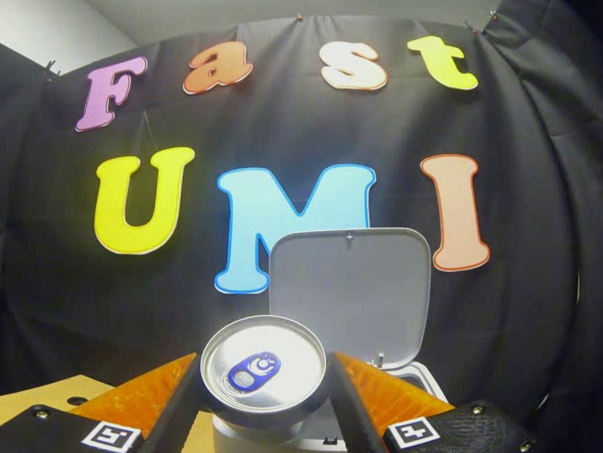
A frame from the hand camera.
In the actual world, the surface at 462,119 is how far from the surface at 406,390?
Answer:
Close to 76.4 cm.
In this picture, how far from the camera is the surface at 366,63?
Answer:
Somewhere near 68.1 cm.
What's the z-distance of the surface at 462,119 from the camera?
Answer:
The camera is 63.6 cm from the surface at 462,119.
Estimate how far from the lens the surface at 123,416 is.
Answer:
6.5 cm from the camera.
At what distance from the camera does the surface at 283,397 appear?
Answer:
Roughly 10.8 cm.
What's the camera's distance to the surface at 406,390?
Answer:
About 9.7 cm from the camera.
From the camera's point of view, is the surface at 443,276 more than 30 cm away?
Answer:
yes
